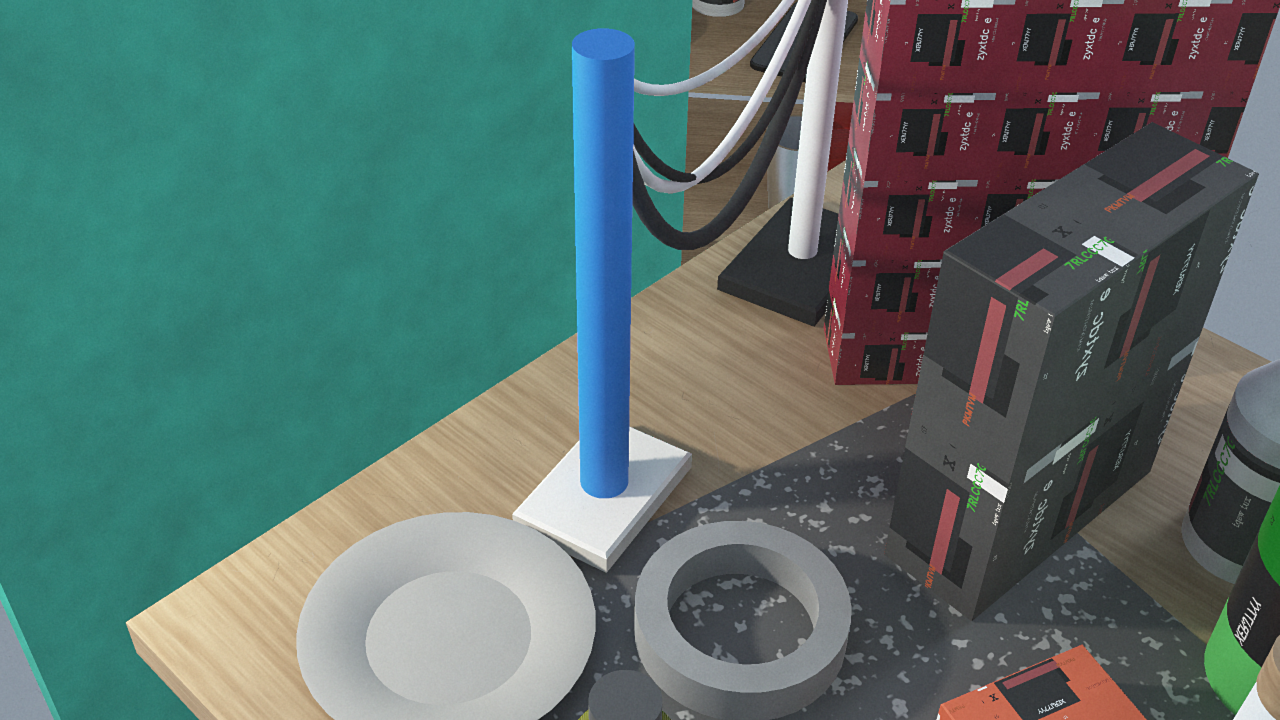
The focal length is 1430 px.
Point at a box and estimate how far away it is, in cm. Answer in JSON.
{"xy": [1059, 360], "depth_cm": 63.1}
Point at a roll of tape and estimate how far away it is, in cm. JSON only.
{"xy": [735, 681], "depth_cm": 68.0}
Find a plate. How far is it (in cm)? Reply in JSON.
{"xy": [446, 623], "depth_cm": 72.8}
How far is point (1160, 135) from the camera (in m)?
0.705
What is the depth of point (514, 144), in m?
1.050
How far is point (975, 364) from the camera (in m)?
0.650
